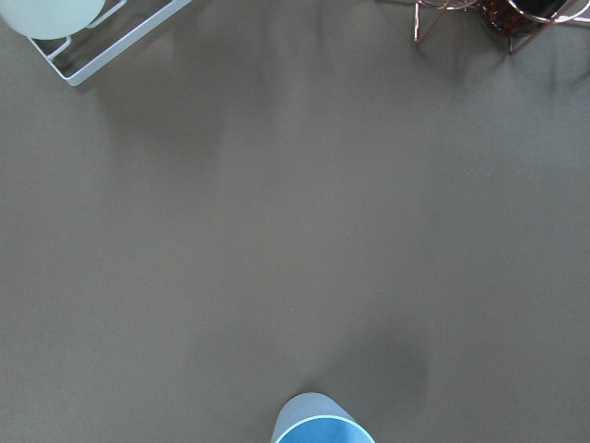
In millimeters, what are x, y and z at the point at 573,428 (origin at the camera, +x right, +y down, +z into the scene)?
(246, 181, 376)

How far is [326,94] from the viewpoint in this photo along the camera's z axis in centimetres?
37.7

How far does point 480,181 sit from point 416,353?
6.40 inches

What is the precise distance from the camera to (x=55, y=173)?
348 mm

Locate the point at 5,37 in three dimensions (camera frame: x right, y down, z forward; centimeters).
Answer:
(-24.0, -15.4, 35.1)

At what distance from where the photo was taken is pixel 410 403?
36.4cm

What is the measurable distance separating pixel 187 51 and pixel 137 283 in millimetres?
200

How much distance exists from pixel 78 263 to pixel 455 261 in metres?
0.317

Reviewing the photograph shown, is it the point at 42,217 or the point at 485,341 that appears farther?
the point at 485,341

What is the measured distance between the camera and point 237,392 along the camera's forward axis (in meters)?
0.350

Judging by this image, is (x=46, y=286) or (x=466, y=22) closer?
(x=46, y=286)

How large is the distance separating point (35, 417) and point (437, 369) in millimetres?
328

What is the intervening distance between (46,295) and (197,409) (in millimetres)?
151

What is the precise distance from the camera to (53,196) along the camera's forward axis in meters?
0.347

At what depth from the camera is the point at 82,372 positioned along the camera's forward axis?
0.339 meters

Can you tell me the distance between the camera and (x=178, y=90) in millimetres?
363

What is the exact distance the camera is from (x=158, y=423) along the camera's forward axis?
34.2 centimetres

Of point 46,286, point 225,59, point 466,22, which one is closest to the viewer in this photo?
point 46,286

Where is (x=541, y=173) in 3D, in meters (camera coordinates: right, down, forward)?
(0.225, -0.047, 0.392)

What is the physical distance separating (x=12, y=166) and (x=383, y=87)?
31.9 centimetres

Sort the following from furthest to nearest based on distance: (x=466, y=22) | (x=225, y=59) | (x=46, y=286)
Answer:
(x=466, y=22) → (x=225, y=59) → (x=46, y=286)

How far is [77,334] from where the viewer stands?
34.1cm
